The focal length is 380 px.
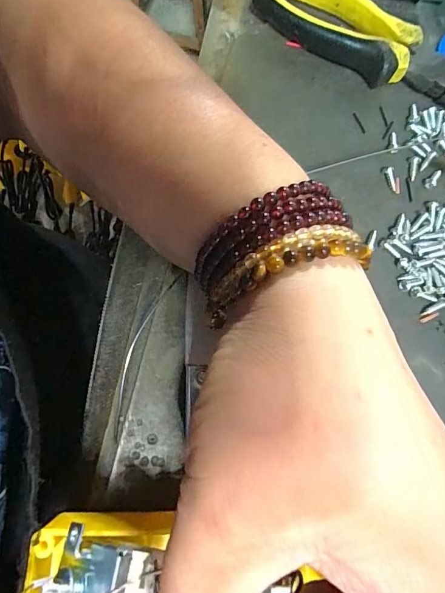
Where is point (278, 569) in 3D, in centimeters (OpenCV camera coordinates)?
(1.1, 5.5, 8.9)

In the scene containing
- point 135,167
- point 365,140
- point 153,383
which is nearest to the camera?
point 135,167

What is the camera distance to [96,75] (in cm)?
13.3

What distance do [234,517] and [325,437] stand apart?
0.024 m

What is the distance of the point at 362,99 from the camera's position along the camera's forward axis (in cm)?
22.1

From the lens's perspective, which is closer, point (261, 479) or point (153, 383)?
point (261, 479)

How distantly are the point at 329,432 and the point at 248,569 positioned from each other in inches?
1.26

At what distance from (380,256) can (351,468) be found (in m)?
0.141

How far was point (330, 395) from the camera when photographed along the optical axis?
0.088m

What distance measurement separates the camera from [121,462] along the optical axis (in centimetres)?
17.6

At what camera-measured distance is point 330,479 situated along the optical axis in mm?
85

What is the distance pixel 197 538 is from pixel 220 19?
0.275 metres

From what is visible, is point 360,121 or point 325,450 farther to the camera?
point 360,121

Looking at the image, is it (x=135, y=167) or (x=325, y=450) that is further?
(x=135, y=167)

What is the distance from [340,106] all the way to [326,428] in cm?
20.6

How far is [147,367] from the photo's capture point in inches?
7.17

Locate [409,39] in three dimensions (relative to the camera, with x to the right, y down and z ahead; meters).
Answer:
(0.111, -0.155, 0.209)

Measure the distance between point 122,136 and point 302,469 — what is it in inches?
4.51

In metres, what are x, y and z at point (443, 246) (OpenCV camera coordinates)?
(0.116, -0.029, 0.202)

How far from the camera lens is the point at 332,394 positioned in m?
0.088

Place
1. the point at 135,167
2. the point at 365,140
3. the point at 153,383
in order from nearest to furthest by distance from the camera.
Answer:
the point at 135,167 < the point at 153,383 < the point at 365,140

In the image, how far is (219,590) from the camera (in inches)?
3.50

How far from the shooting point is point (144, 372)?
0.182 metres
